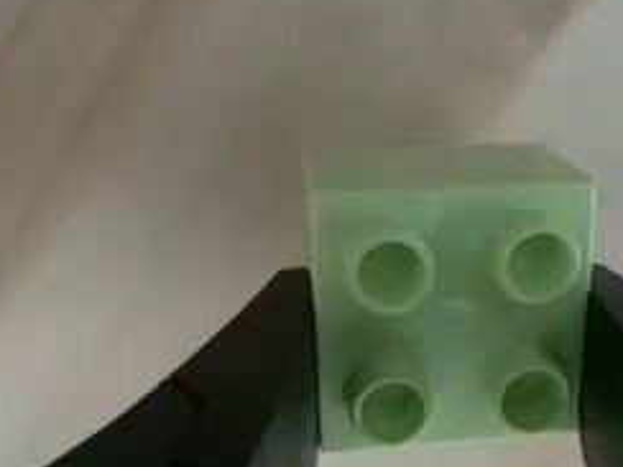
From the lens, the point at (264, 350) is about 3.2 inches away.
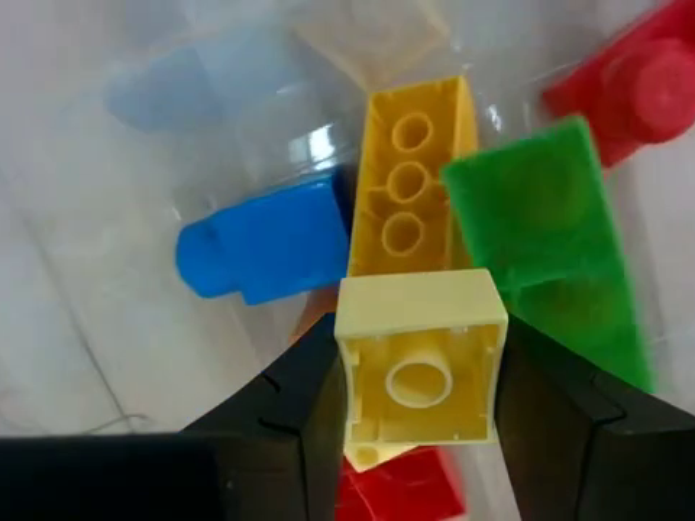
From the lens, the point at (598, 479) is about 2.2 inches away.
